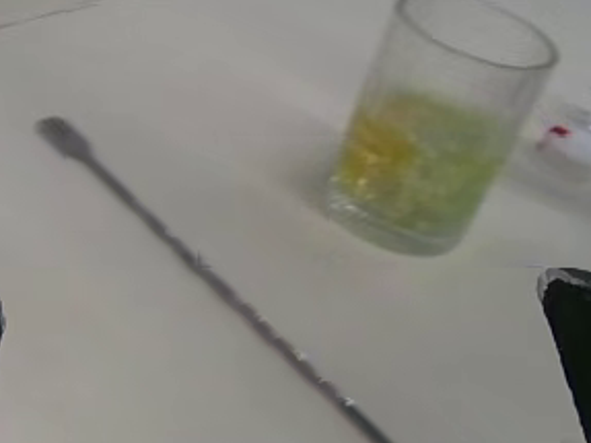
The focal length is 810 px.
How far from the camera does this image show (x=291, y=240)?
14.44 inches

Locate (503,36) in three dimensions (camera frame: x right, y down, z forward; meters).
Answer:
(0.092, -0.083, 0.373)

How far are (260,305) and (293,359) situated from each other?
0.098 feet

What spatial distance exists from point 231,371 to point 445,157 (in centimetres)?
12.8

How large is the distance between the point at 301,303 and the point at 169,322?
0.06m

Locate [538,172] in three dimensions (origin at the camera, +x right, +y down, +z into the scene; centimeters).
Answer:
(13.6, -2.8, 47.3)

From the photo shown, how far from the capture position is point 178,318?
0.31 metres

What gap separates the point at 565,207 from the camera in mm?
450

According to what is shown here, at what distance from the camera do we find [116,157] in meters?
0.38

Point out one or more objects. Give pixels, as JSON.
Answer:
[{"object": "red ring", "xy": [587, 124]}]

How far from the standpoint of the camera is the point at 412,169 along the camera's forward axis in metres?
0.35

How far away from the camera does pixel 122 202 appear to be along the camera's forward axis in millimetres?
351

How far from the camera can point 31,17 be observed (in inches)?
18.33

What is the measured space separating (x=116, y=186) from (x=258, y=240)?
0.225ft

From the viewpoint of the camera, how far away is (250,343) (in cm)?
30.6
